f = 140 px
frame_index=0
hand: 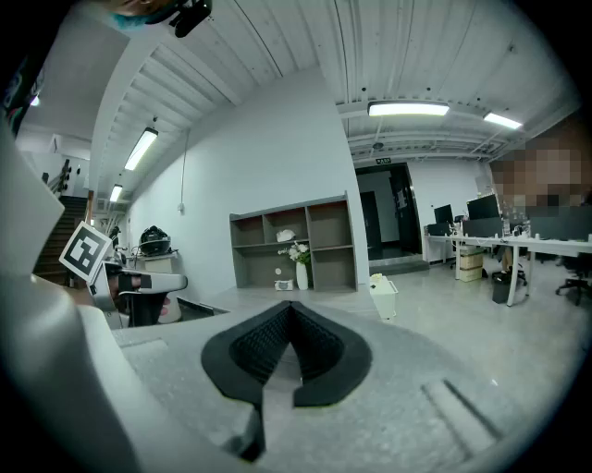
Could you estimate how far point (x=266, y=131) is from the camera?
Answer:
Point (x=266, y=131) is at a depth of 1081 mm.
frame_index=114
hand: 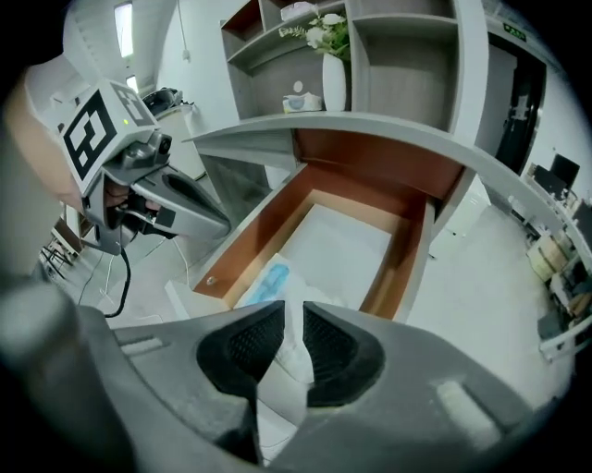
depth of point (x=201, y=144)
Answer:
The camera sees point (x=201, y=144) at a depth of 428 mm.
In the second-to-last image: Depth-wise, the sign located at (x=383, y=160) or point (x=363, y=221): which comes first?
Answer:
Weighing the sign located at (x=383, y=160) against point (x=363, y=221) for camera distance, the nearer is point (x=363, y=221).
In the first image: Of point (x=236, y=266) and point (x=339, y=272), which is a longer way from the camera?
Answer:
Between point (x=236, y=266) and point (x=339, y=272), the more distant from the lens is point (x=236, y=266).
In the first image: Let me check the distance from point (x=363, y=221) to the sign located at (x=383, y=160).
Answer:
The distance from point (x=363, y=221) to the sign located at (x=383, y=160) is 2786 mm.
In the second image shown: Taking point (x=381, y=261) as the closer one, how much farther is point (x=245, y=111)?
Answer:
How much farther point (x=245, y=111) is than point (x=381, y=261) from the camera: 430 mm.
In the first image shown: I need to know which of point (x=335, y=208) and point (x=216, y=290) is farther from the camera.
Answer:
From the camera's viewpoint, the farther of point (x=335, y=208) and point (x=216, y=290) is point (x=216, y=290).
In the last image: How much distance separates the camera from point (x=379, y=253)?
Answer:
Seen from the camera, point (x=379, y=253) lies at a depth of 157 mm.
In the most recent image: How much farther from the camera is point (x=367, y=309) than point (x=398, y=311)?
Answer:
How much farther point (x=367, y=309) is than point (x=398, y=311) from the camera: 49 mm.
